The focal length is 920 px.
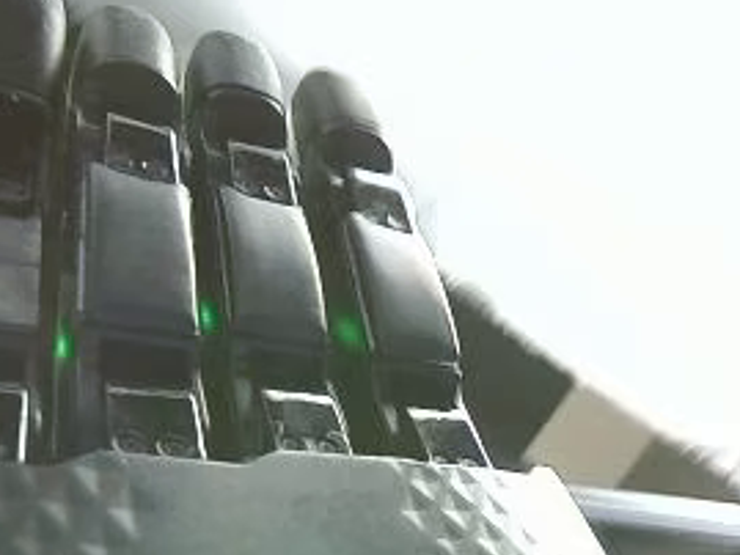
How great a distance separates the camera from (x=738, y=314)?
25.60 inches

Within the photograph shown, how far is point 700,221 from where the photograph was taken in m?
0.631

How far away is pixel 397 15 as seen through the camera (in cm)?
56.6

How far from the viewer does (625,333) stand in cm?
63.7

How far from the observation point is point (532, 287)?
61.9 centimetres

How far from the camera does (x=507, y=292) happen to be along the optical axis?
2.022 feet

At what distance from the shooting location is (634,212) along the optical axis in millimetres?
620
